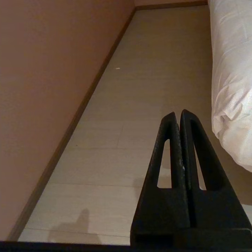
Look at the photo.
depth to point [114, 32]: 1.75 meters
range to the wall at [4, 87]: 0.84 meters
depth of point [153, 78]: 1.36 meters
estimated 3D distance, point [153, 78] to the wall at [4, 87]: 0.79 meters
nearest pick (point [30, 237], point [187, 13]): point [30, 237]
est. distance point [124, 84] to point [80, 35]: 0.36 meters
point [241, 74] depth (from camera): 0.43 meters
